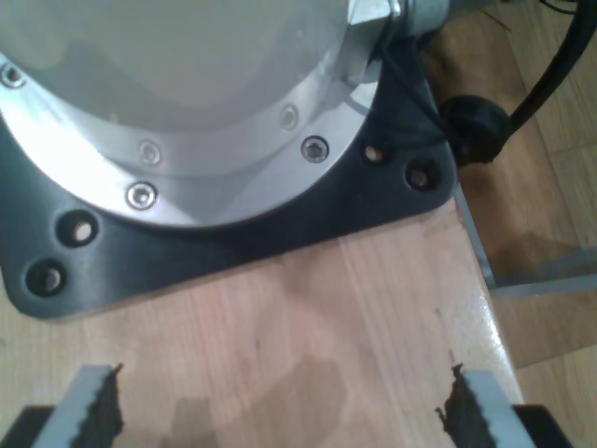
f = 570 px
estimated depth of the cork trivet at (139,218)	No cork trivet in this image
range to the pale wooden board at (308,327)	18.6 centimetres
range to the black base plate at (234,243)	18.3 centimetres
